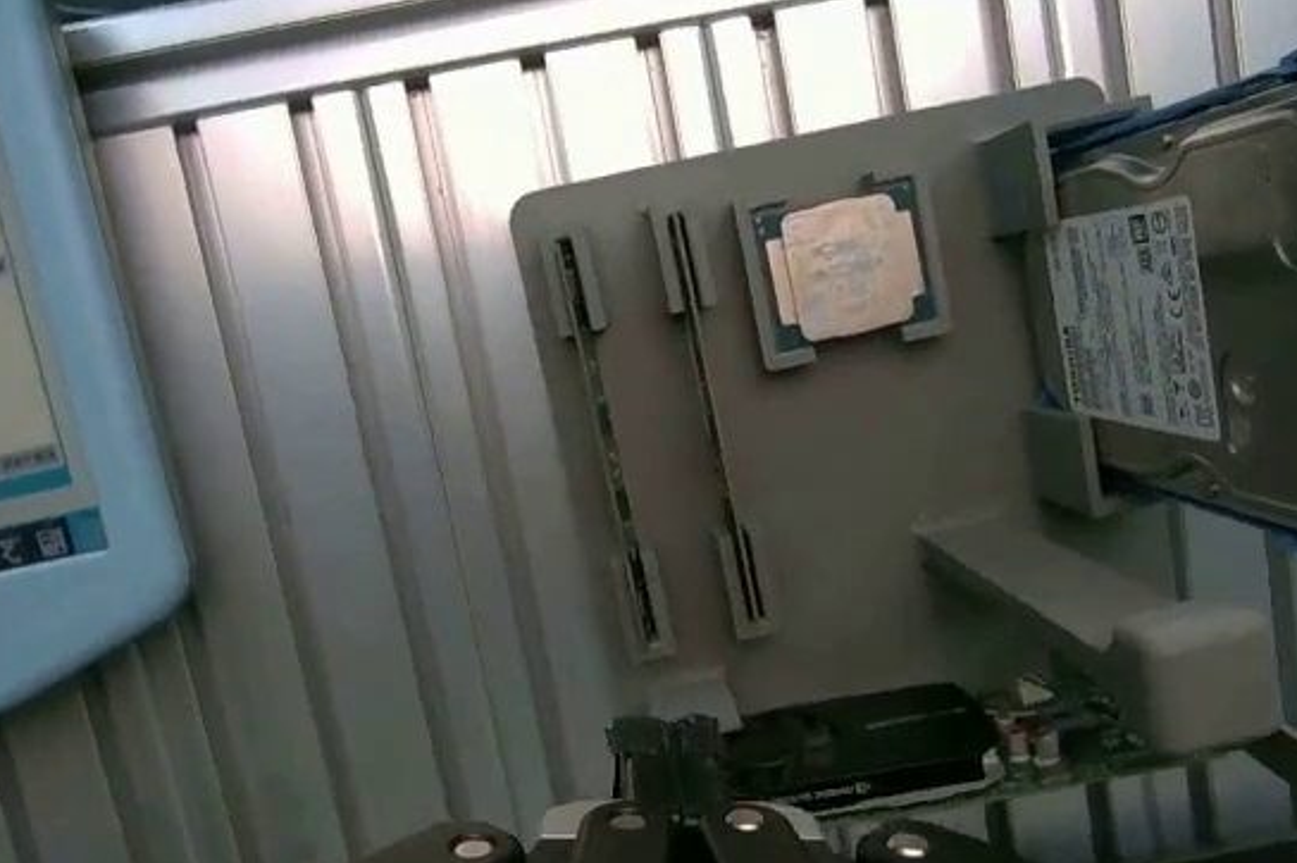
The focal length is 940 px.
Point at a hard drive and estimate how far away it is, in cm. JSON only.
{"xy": [1207, 284], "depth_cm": 22.6}
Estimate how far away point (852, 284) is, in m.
0.31
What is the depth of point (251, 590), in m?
0.33
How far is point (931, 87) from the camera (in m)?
0.32
